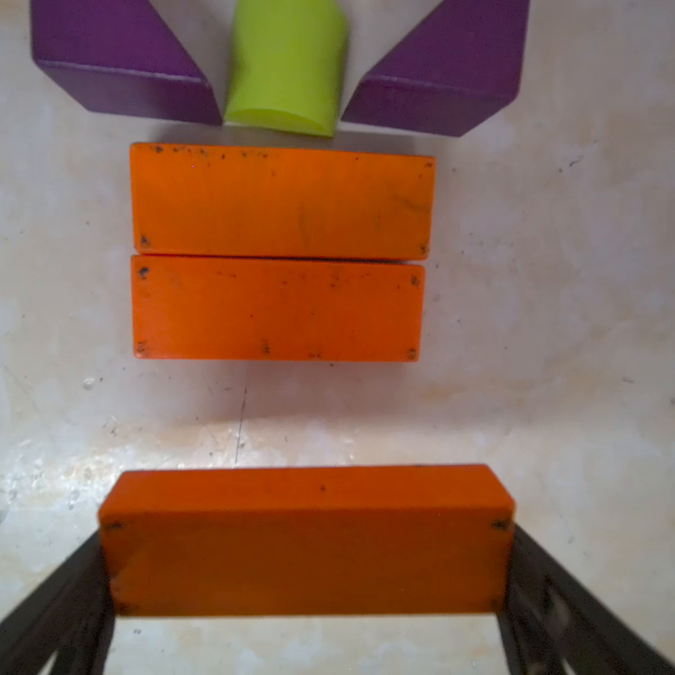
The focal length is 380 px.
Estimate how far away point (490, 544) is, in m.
0.083
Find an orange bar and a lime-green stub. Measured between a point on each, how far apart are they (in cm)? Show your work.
Orange bar: at (306, 543), depth: about 8.3 cm
Lime-green stub: at (284, 64), depth: about 10.9 cm
Gap across the image: about 11.5 cm
Depth gap = 10.9 - 8.3 = 2.6 cm
Total distance = sqrt(gap across the image^2 + depth gap^2) = sqrt(11.5^2 + 2.6^2) = 11.8 cm
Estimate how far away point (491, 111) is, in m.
0.111
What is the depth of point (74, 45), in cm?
9.2
